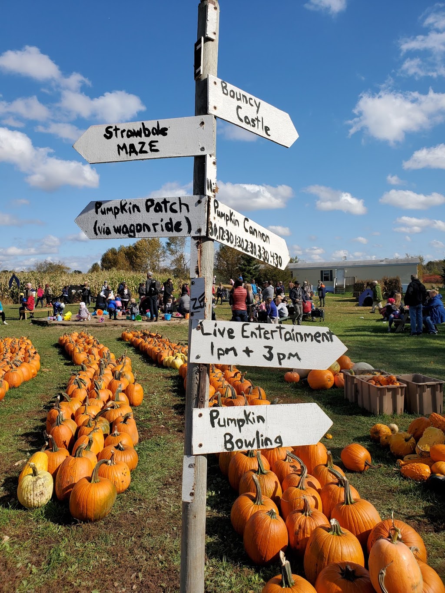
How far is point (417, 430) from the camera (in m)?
4.711
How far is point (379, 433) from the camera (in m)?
4.977
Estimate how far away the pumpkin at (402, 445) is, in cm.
452.0
